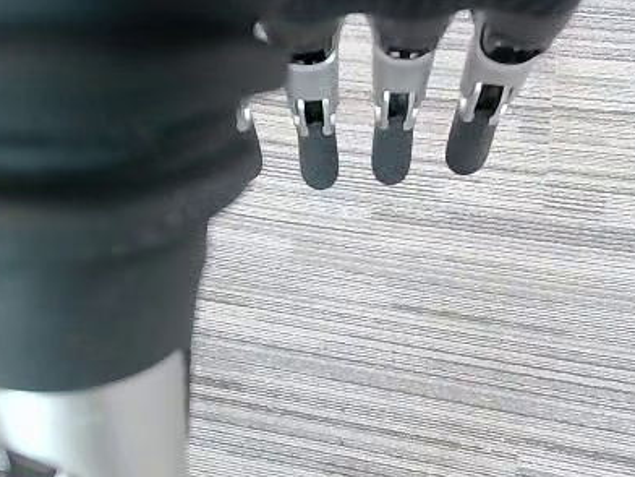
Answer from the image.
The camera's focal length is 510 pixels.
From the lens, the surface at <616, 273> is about 593 mm away.
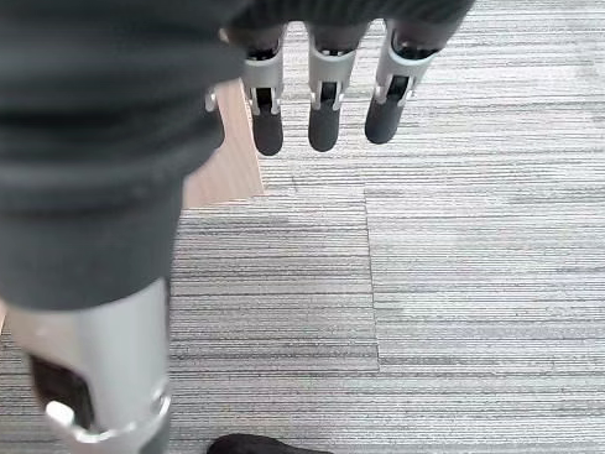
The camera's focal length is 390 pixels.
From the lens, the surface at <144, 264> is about 63 mm away.
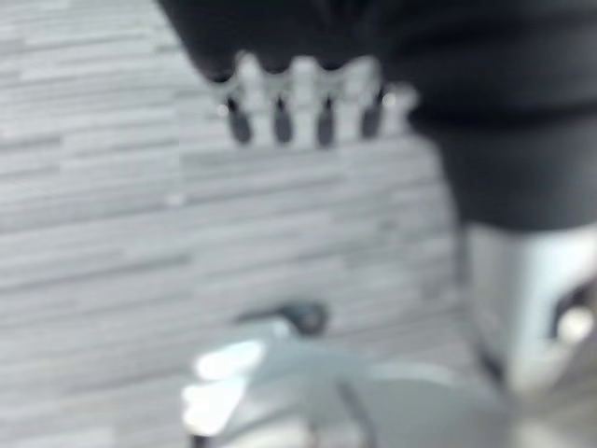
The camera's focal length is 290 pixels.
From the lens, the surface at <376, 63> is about 74 mm away.
